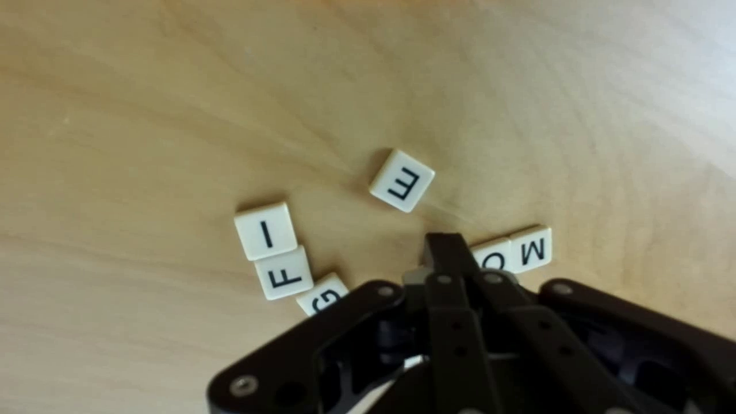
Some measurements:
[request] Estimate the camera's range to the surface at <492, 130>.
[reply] 159 mm
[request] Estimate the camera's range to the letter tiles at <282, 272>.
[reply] 156 mm
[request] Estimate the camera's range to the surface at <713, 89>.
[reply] 176 mm
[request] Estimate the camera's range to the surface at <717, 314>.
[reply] 240 mm
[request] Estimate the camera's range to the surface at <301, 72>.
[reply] 134 mm
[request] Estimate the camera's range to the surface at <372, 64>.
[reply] 139 mm
